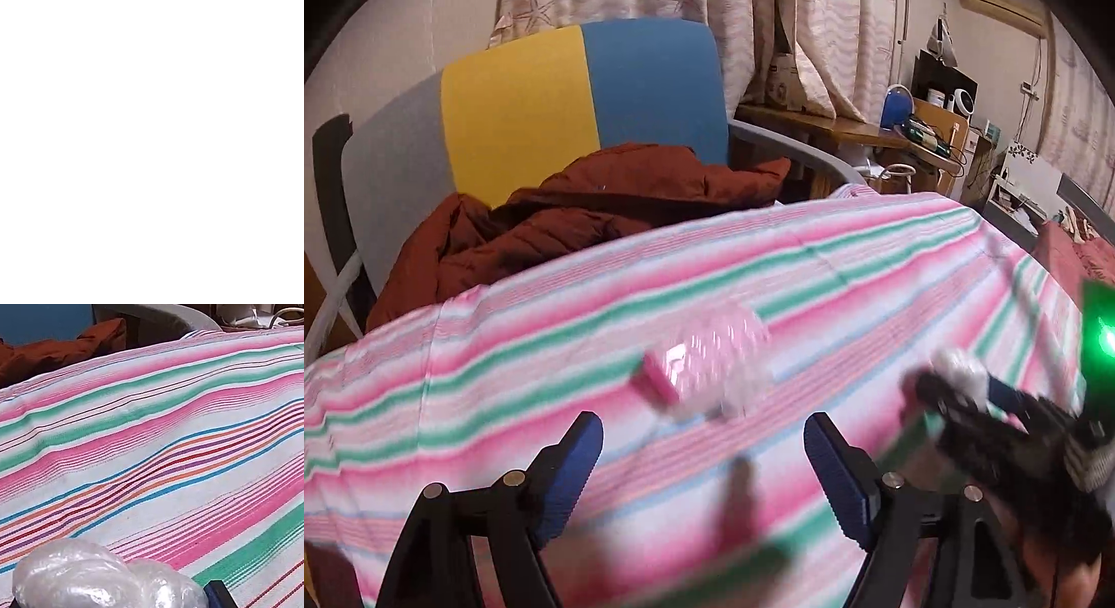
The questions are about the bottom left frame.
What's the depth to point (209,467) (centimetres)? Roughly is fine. Close to 18 centimetres.
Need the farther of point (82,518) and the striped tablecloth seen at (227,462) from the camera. Farther: the striped tablecloth seen at (227,462)
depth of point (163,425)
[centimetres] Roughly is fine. Its depth is about 21 centimetres.
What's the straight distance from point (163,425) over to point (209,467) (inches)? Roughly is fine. 2 inches or so.
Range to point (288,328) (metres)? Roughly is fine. 0.41 metres from the camera.
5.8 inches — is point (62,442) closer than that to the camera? no
